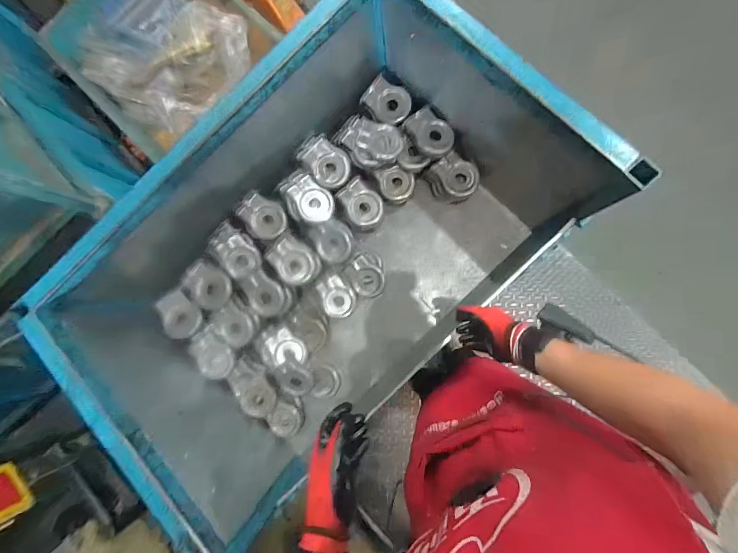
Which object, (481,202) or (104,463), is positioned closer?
(104,463)

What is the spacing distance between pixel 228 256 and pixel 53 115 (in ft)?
3.566

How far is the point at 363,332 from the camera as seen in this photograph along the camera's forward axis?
0.919 metres

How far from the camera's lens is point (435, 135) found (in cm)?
80.9

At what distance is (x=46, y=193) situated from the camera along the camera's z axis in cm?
88.1

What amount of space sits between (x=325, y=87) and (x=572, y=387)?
80.3cm

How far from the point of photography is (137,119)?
1.428 meters

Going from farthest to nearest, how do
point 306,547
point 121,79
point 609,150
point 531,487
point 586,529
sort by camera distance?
point 121,79 → point 609,150 → point 306,547 → point 531,487 → point 586,529

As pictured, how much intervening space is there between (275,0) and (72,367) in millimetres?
1630

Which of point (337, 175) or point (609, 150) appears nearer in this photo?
point (609, 150)

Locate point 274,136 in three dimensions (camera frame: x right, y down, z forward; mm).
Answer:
(-232, -346, 799)

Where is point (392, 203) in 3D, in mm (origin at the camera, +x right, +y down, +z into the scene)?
(66, -207, 914)

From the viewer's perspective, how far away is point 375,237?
933 mm

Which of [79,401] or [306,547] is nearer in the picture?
[306,547]

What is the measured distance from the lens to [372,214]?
2.758 feet

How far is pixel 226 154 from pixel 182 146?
0.169 metres

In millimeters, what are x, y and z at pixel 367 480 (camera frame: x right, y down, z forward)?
(-6, 687, 1087)

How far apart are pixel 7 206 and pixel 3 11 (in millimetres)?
1287

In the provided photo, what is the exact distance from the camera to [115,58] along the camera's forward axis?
1.382m

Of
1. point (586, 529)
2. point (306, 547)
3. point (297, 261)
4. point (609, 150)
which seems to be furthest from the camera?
point (297, 261)

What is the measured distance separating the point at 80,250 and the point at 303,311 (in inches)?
18.91

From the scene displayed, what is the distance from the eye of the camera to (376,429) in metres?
1.132

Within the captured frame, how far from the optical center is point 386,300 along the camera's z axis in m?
0.917
